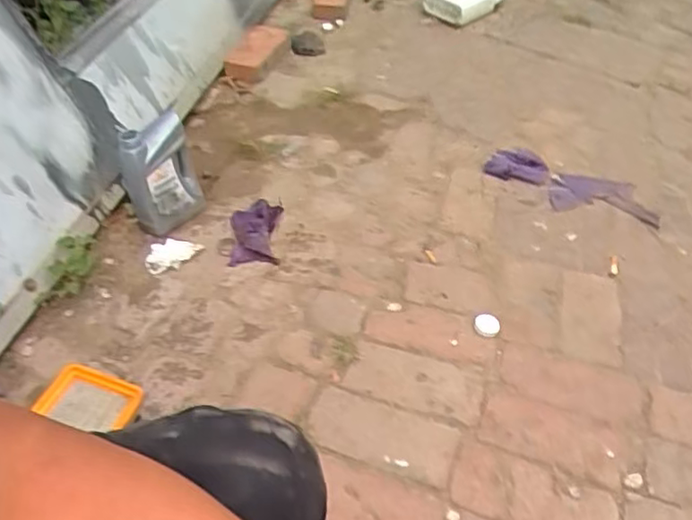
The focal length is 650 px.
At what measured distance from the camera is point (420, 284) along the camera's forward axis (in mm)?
1252

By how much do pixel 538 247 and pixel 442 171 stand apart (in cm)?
30.2

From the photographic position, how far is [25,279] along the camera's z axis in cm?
109.7

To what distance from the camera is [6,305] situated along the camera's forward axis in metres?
1.04

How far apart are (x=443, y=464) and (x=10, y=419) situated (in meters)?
0.75

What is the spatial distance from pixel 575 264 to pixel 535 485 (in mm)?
532

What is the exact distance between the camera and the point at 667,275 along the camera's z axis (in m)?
1.33

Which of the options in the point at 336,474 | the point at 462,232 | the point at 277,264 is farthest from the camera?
the point at 462,232

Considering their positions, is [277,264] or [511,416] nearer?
[511,416]

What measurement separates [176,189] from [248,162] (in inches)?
9.86

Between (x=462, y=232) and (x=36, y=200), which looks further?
(x=462, y=232)

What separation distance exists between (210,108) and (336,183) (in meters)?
0.36

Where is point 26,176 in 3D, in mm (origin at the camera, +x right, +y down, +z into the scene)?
(-537, -141, 1093)

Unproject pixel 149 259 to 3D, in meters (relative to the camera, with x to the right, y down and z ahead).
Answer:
(-0.365, -0.001, 1.208)

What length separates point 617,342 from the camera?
119.4cm

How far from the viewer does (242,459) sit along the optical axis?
40.4cm

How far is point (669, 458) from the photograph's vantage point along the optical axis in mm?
1007

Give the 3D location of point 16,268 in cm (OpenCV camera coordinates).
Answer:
(-53.7, 1.4, 106.1)

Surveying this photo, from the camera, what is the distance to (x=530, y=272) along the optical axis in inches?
51.82

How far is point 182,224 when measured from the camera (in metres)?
1.26

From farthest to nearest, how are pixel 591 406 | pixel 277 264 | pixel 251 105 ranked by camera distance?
pixel 251 105
pixel 277 264
pixel 591 406

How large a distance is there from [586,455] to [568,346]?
23.2 cm
